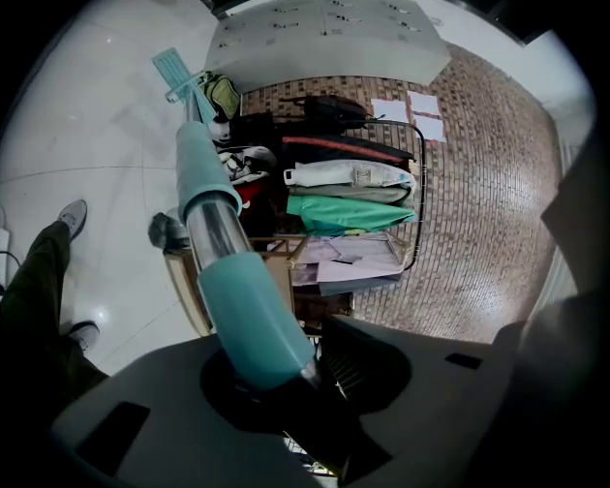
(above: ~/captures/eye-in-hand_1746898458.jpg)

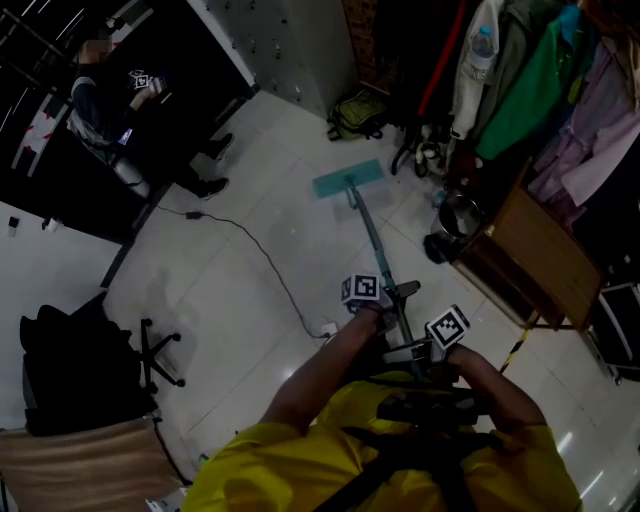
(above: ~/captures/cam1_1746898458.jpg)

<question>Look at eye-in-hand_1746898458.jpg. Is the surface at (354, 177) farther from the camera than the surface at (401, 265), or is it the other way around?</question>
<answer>The surface at (401, 265).</answer>
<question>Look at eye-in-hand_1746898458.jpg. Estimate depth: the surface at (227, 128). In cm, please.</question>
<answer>101.7 cm.</answer>
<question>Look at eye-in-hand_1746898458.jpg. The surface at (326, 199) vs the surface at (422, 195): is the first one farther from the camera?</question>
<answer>No.</answer>
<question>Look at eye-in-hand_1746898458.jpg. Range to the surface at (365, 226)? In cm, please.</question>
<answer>71.6 cm.</answer>
